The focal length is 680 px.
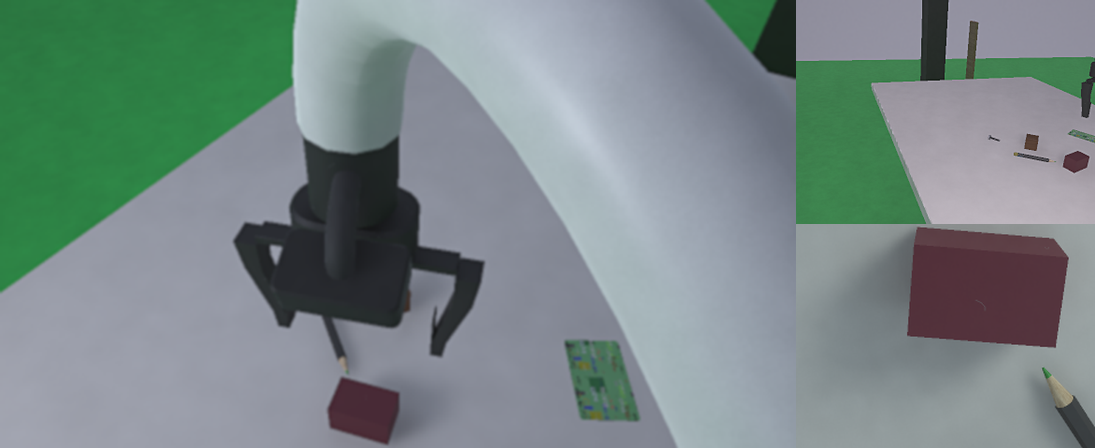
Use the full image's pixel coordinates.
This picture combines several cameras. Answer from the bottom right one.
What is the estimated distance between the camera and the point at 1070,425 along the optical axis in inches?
11.24

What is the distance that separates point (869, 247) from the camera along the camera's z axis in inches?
10.49

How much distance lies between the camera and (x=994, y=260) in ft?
0.77

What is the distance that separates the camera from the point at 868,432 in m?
0.29

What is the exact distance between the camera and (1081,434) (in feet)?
0.94

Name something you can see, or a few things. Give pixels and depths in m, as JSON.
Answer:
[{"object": "block", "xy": [986, 287], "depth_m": 0.239}]

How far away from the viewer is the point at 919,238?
0.24 m

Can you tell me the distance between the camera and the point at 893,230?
0.26 metres
